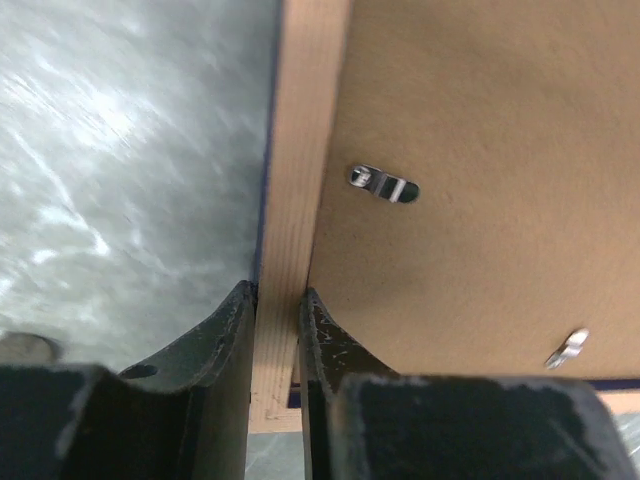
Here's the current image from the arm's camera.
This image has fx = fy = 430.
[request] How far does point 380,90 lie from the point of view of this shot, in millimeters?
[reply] Estimated at 129 mm.
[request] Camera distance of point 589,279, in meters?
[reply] Close to 0.186 m.
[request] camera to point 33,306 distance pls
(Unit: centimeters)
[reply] It's about 14.3 cm away.
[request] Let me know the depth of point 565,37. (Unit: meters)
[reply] Estimated at 0.132 m.
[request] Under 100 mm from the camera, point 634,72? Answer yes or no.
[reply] No
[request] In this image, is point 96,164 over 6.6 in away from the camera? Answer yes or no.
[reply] No
